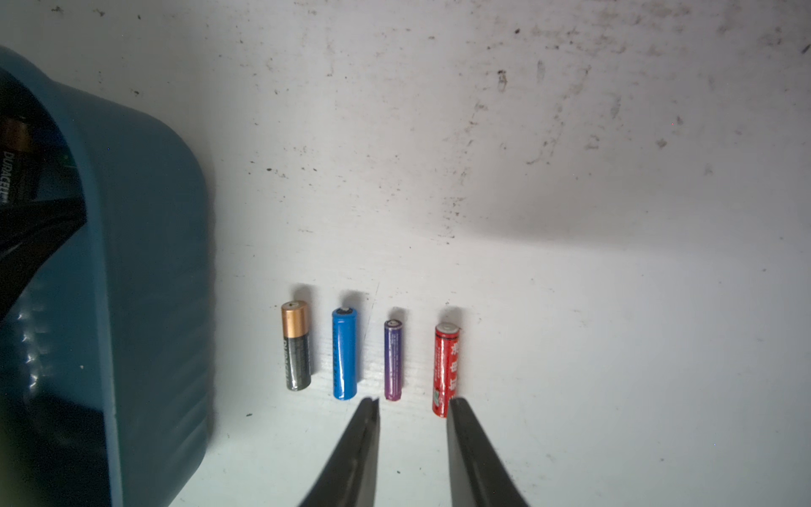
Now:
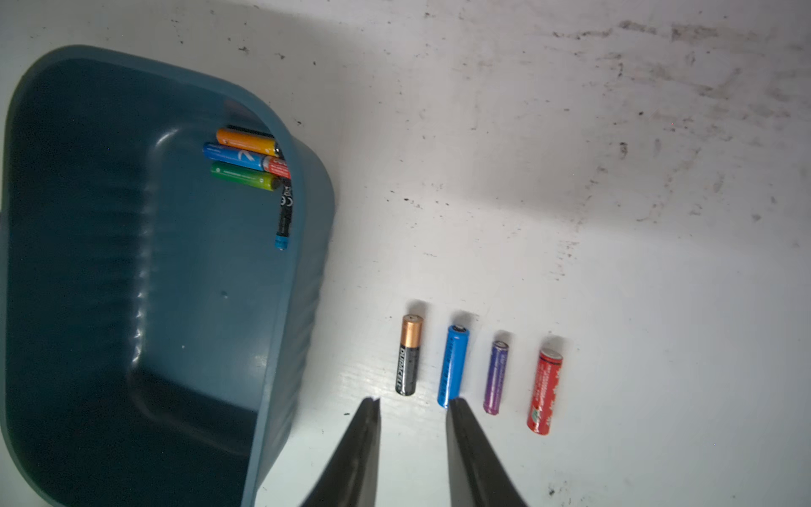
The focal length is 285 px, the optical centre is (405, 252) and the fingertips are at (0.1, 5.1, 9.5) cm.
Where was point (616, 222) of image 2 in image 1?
[504, 168]
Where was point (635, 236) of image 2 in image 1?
[527, 183]
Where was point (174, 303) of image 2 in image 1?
[65, 324]
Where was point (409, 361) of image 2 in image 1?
[293, 353]
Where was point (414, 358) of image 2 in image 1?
[299, 349]
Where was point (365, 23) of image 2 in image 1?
out of view
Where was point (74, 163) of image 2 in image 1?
out of view
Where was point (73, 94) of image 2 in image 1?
out of view
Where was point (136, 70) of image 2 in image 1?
out of view
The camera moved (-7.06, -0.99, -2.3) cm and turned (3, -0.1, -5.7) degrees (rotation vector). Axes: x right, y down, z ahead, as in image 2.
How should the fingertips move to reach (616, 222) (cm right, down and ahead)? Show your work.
In image 1: (504, 168)
Lens distortion: small
Corrected for the turn = (504, 168) rotated by (-3, 0.1, 5.7) degrees = (510, 194)
Disparity in x = 510 − 616 = -106 px
Pixels from centre = 510 − 405 = 105 px
Depth = (focal length × move right − pixels from centre × move ahead) ÷ disparity = (285 × (-7.06) − 105 × (-2.3)) ÷ (-106) = (-2012.1 − (-241.5)) ÷ (-106) = -1770.6 ÷ (-106) = 16.7 cm
Right of the camera = (x − centre x) × depth ÷ focal length = (616 − 405) × 16.7 ÷ 285 = 12.4 cm
Down from the camera = (y − centre y) × depth ÷ focal length = (222 − 252) × 16.7 ÷ 285 = -1.8 cm
Offset = (right, down, depth) − fingertips = (12.4, -1.8, 16.7) − (0.1, 5.1, 9.5) = (12.3, -6.9, 7.2) cm
Would closing now pinch that exact spot? no
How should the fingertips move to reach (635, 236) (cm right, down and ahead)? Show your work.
In image 1: (527, 183)
Lens distortion: small
Corrected for the turn = (527, 183) rotated by (-3, 0.1, 5.7) degrees = (532, 211)
Disparity in x = 532 − 635 = -103 px
Pixels from centre = 532 − 405 = 127 px
Depth = (focal length × move right − pixels from centre × move ahead) ÷ disparity = (285 × (-7.06) − 127 × (-2.3)) ÷ (-103) = (-2012.1 − (-292.1)) ÷ (-103) = -1720 ÷ (-103) = 16.7 cm
Right of the camera = (x − centre x) × depth ÷ focal length = (635 − 405) × 16.7 ÷ 285 = 13.5 cm
Down from the camera = (y − centre y) × depth ÷ focal length = (236 − 252) × 16.7 ÷ 285 = -0.9 cm
Offset = (right, down, depth) − fingertips = (13.5, -0.9, 16.7) − (0.1, 5.1, 9.5) = (13.4, -6.0, 7.2) cm
Would closing now pinch that exact spot? no
